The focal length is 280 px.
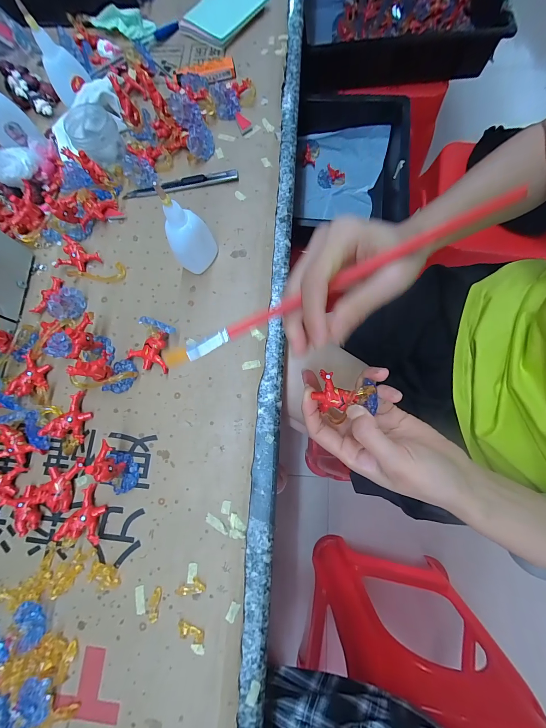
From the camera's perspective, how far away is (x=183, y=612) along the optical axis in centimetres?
24.3

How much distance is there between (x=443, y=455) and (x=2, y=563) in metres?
0.400

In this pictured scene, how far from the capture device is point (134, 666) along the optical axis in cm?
23.6

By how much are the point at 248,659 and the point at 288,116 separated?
0.590 metres

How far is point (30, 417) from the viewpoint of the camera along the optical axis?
264mm

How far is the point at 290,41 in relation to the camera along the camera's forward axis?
39.9 centimetres

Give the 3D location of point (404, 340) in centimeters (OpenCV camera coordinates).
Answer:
(18.1, -3.2, 38.8)

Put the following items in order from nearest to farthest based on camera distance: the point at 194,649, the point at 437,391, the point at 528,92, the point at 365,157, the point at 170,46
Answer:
the point at 194,649 < the point at 437,391 < the point at 170,46 < the point at 365,157 < the point at 528,92

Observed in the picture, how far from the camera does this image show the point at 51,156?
0.347 m

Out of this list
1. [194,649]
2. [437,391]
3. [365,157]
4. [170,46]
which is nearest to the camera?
[194,649]

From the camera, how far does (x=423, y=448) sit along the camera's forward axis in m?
0.213

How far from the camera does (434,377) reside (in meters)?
0.347

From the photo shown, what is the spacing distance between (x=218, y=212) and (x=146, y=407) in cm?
23.5

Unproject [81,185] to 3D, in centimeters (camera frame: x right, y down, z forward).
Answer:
(-22.3, -20.7, 32.8)

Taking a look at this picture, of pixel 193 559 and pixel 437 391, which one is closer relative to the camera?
pixel 193 559

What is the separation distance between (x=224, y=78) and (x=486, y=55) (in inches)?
27.38

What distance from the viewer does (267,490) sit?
0.269 metres

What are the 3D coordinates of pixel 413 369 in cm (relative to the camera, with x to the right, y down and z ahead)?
(18.1, 0.7, 36.4)

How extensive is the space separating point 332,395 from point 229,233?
0.722ft

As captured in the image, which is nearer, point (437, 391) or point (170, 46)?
point (437, 391)

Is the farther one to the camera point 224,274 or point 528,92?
point 528,92

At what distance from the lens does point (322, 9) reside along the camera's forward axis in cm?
76.2

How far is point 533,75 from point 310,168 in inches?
56.62
